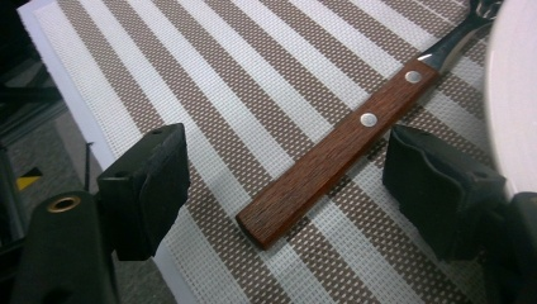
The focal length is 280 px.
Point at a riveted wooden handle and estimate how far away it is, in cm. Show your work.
Location: (280, 205)
Edge pixels: (326, 137), (351, 164)
Size in the image = √((351 - 326)² + (164 - 137)²) = 37 px
Real size ≈ 1.3 cm
Distance from the camera = focal length × real size / size in the image = 280 × 1.3 / 37 = 9.8 cm
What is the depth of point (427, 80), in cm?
11.1
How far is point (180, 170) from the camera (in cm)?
9.1
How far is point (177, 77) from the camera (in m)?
0.134
